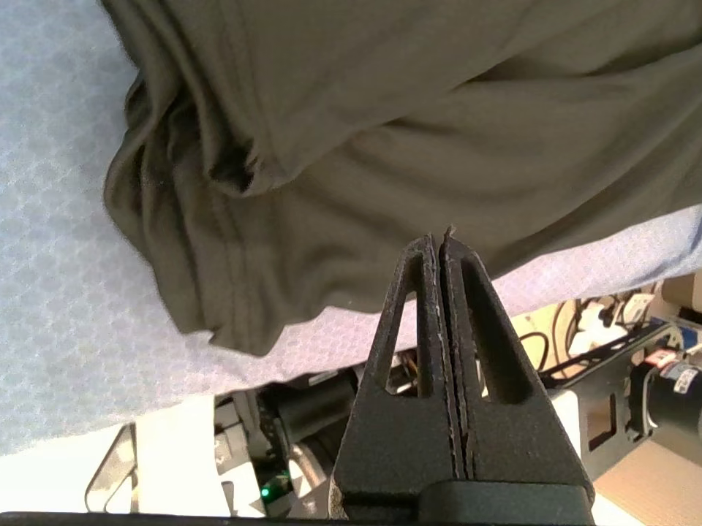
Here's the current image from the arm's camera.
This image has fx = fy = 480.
The range from the camera to the spot at pixel 536,77 is 23.7cm.
The scene depth at the black cotton T-shirt at 438,131 is 23.1cm.
Looking through the camera, the spot at pixel 504,123 is about 24.1cm away.
In this image, the depth of the spot at pixel 597,54 is roughly 24.6cm.
Between the spot at pixel 423,424 and the spot at pixel 253,49, the one lying at greater depth is the spot at pixel 253,49.
Along the camera's viewing axis, the spot at pixel 287,84 is 16.5cm out.
In this image, the depth of the spot at pixel 210,94 is roughly 15.8cm.
